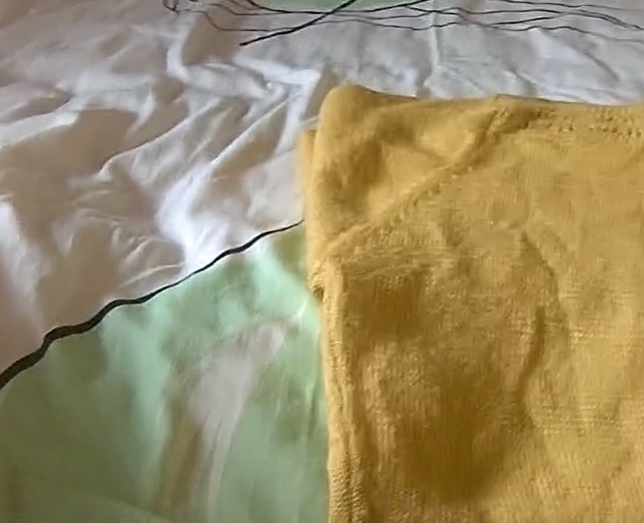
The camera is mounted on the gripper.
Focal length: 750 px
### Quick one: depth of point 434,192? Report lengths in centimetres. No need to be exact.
28 centimetres.

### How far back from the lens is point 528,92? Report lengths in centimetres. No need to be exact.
40 centimetres.

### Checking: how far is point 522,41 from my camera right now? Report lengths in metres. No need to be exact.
0.46 metres.

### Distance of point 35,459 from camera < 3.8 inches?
Nope.

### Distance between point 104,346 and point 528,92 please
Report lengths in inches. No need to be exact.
11 inches.

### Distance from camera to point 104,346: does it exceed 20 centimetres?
Yep.

